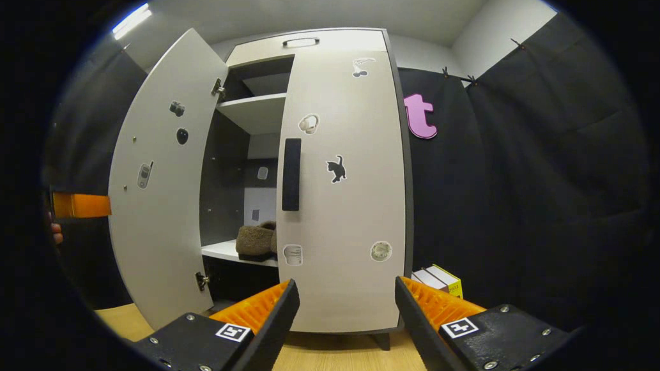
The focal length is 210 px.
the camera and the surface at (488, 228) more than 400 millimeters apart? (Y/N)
Y
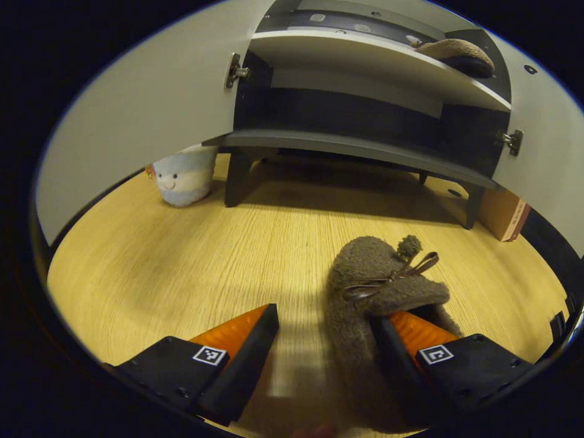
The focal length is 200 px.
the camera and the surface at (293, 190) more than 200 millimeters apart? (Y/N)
Y
